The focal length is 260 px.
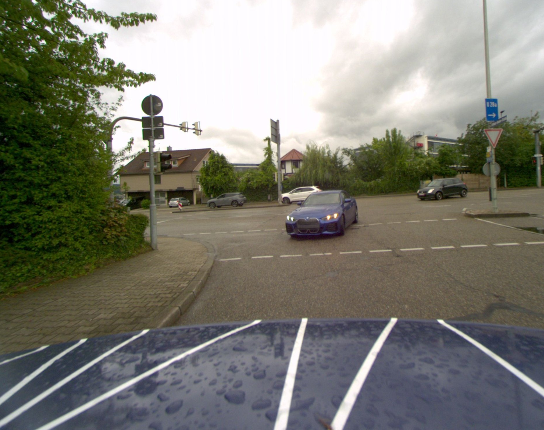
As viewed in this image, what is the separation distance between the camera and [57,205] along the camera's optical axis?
16.2 feet

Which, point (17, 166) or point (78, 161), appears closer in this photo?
point (17, 166)

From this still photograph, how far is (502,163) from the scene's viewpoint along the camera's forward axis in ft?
85.7

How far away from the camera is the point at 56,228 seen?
5.06m

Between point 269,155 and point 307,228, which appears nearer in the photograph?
point 307,228

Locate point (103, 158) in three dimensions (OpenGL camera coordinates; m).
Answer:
(-3.33, 1.17, -5.72)

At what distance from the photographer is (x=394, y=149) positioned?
2941 cm

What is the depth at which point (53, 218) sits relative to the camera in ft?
16.5

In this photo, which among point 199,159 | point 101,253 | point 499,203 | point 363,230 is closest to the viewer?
point 101,253

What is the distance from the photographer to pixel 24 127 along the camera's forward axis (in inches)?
190

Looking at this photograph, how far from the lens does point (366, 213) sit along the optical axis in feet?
47.6

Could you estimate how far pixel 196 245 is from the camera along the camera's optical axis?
974 cm

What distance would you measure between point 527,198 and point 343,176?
67.1ft

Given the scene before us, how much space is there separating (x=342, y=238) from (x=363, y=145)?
31.4m

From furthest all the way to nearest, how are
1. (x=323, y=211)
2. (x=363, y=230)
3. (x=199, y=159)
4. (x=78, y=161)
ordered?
(x=199, y=159), (x=363, y=230), (x=323, y=211), (x=78, y=161)

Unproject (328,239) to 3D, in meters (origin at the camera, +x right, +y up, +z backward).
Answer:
(1.97, -0.79, -8.85)

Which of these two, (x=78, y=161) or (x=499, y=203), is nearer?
(x=78, y=161)

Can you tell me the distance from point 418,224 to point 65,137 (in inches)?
428

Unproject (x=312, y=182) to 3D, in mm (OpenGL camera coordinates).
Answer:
(5419, 4191, -33877)

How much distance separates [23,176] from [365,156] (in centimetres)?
3592

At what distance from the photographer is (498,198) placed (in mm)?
16855

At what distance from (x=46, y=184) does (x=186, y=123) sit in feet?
41.3

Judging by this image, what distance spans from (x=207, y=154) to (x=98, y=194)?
44434 mm
